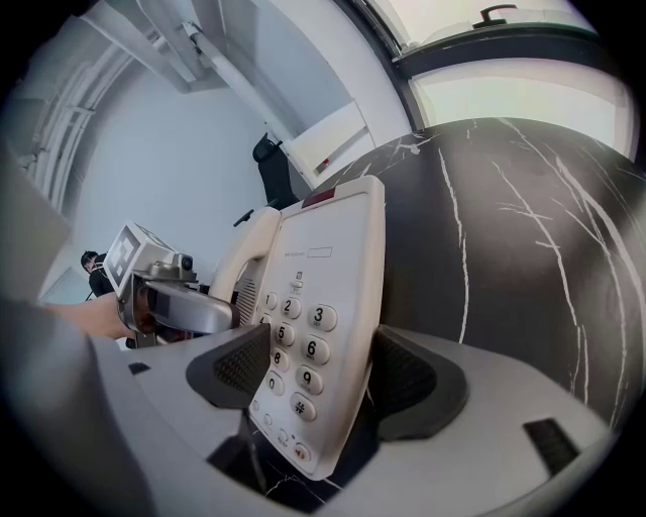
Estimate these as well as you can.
### Depth estimate for pixel (x=270, y=358), please. I need it in m. Reply in plain English.
The depth is 0.104 m.

### If I'm looking through this camera, how far away is pixel (x=453, y=213)? I need it in m. Reply in plain English.
0.119 m, roughly.

### Camera-to-pixel (x=256, y=181) range? I need it in m. Reply in plain English.
The camera is 1.339 m from pixel (x=256, y=181).

### Pixel (x=184, y=249) further away than pixel (x=293, y=319)?
yes

### How far into the scene is pixel (x=224, y=199), counting from the camera? I need it in m. Reply in plain English.
It's 1.298 m away.

